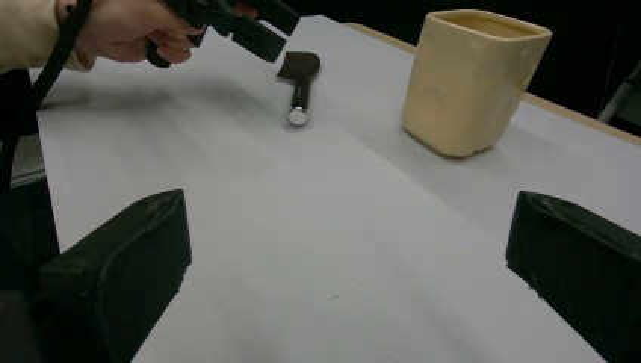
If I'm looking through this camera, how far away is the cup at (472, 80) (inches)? 10.0 inches.
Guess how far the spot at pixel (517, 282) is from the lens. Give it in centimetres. 20.3 centimetres.
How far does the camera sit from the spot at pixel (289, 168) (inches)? 10.8 inches.
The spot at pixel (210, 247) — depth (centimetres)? 20.6 centimetres.
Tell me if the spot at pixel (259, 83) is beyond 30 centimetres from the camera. Yes.
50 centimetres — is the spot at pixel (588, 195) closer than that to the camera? Yes.
